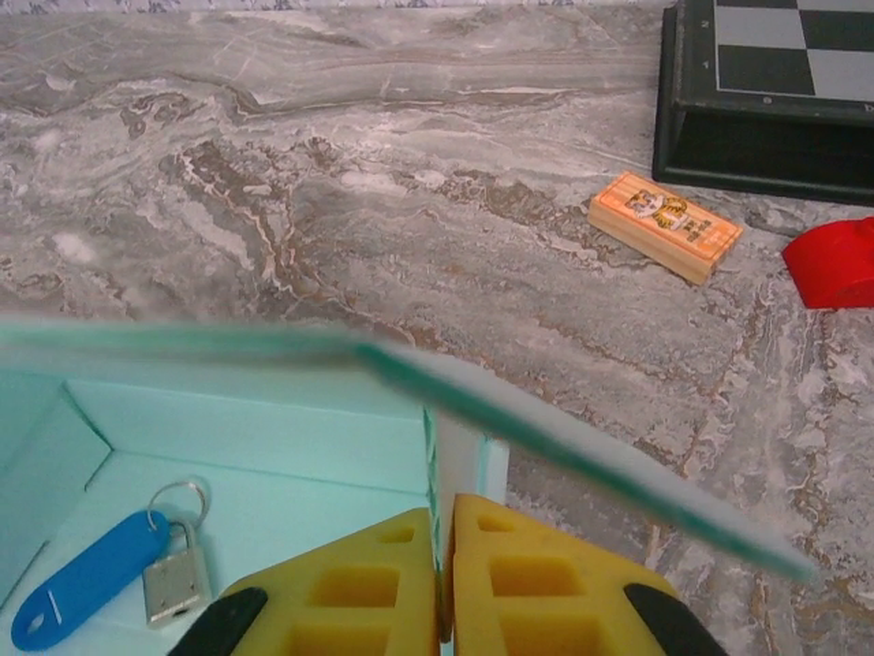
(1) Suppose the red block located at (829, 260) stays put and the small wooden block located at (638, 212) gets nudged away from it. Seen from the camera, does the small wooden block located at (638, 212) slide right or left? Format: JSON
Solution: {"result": "left"}
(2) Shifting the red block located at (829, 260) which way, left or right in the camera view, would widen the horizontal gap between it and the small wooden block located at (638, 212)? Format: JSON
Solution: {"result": "right"}
